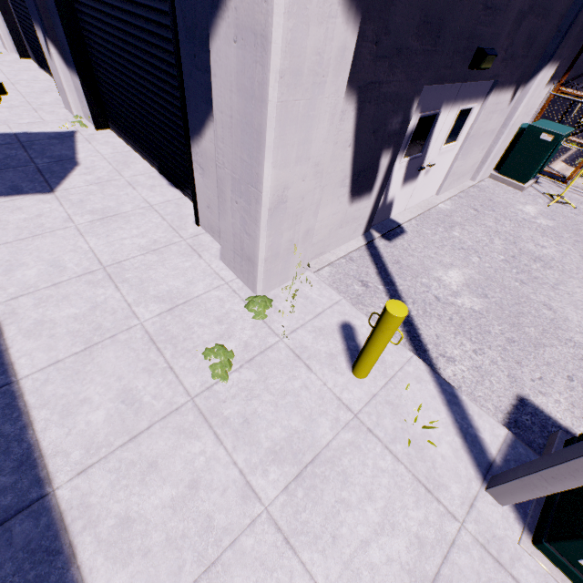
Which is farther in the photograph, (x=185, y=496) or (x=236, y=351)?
(x=236, y=351)

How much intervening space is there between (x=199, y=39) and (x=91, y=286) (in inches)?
128

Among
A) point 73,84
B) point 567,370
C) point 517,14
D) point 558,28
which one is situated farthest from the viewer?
point 73,84

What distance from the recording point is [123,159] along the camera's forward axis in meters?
6.57

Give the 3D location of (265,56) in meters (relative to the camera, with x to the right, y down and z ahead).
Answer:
(-0.21, -1.86, 2.31)

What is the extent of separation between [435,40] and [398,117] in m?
0.90

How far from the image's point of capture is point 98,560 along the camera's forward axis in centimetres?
217

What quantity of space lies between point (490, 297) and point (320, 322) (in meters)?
3.28

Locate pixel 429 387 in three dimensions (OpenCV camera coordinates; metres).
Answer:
(1.68, 1.17, 3.54)

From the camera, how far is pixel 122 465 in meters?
2.60

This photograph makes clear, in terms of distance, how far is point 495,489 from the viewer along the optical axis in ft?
8.96

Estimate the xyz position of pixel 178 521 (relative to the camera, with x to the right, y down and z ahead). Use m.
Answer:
(-0.93, 1.88, 2.38)

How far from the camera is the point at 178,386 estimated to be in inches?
124

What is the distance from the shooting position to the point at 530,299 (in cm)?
520

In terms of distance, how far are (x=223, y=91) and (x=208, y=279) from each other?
93.4 inches

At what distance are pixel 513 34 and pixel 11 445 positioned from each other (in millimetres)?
8961

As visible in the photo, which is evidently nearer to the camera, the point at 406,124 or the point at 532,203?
the point at 406,124

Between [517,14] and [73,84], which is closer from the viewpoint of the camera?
[517,14]

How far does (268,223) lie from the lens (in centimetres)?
337

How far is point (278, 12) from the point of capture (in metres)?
2.09

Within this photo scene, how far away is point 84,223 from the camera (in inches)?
191

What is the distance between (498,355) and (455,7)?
4593 millimetres

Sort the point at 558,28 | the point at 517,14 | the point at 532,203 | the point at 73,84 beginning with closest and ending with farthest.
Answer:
1. the point at 517,14
2. the point at 558,28
3. the point at 73,84
4. the point at 532,203
